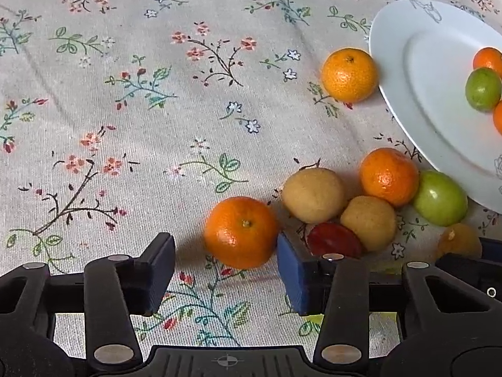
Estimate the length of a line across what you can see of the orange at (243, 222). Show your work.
Real span ≈ 3.1 cm
Edge pixels: (232, 267), (250, 198)
Apparent span = √((250 − 232)² + (267 − 198)²) = 71 px
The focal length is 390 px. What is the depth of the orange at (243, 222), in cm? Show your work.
Depth = focal length × real span ÷ apparent span = 390 × 3.1 ÷ 71 = 17.0 cm
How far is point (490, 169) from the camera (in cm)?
21.9
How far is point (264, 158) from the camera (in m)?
0.21
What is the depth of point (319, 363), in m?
0.06
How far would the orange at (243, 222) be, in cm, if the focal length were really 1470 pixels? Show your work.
Depth = focal length × real span ÷ apparent span = 1470 × 3.1 ÷ 71 = 64.2 cm
